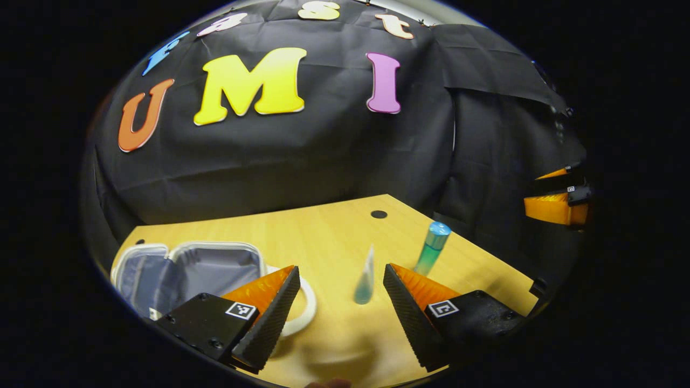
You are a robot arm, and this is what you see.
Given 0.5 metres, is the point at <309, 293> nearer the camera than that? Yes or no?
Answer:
Yes
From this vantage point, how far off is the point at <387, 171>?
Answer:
0.645 metres
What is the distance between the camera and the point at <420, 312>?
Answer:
0.064 metres
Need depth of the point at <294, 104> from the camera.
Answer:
0.417 metres
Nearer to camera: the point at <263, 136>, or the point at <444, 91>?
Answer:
The point at <263, 136>
